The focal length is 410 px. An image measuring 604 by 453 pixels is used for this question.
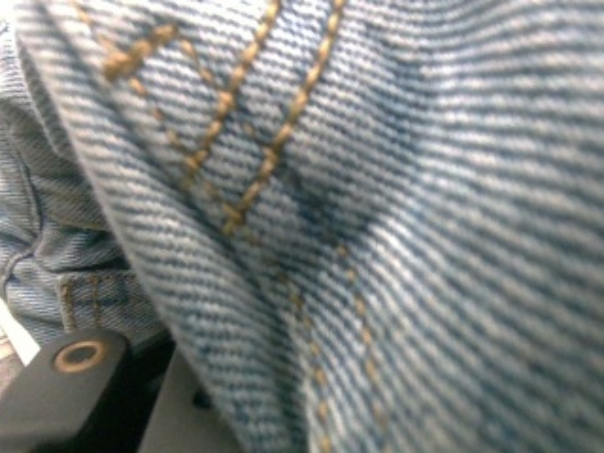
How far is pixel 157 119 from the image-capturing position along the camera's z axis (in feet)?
0.197

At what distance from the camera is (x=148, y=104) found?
0.196ft

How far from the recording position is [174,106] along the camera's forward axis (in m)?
0.060

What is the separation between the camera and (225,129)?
0.060 m

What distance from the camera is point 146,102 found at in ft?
0.196

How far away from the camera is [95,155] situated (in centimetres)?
6.0

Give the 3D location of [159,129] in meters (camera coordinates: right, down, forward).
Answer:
(-0.021, -0.014, 0.060)

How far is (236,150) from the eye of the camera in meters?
0.061

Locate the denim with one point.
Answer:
[446, 227]

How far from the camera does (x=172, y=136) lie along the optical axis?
6.0cm

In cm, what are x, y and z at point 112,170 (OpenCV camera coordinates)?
(-2.7, -0.8, 6.0)
